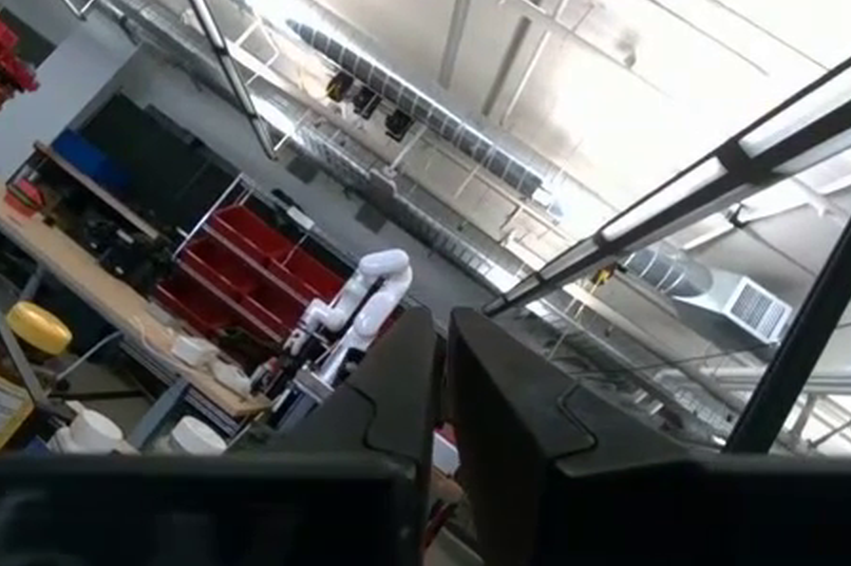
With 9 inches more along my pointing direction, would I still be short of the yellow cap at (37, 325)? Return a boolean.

true

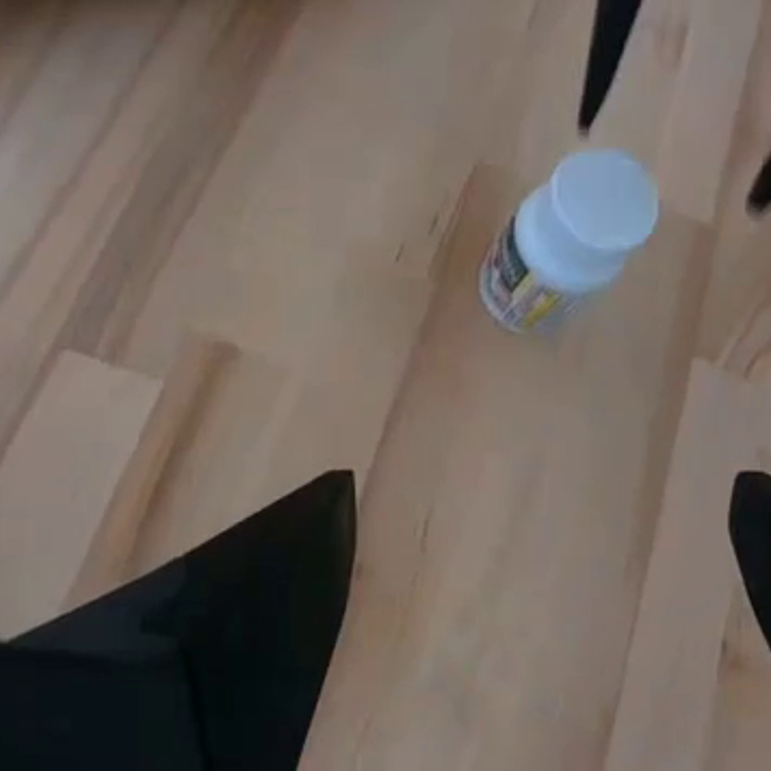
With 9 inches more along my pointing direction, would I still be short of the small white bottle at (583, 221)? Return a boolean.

false

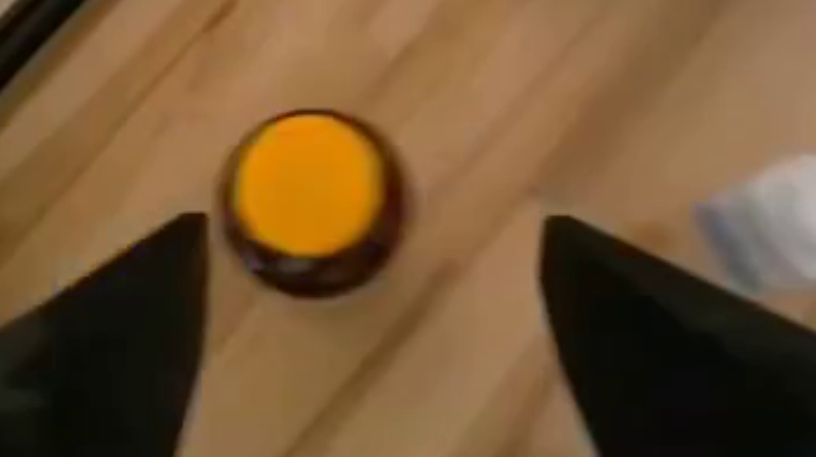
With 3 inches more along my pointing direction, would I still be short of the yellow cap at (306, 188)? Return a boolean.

true

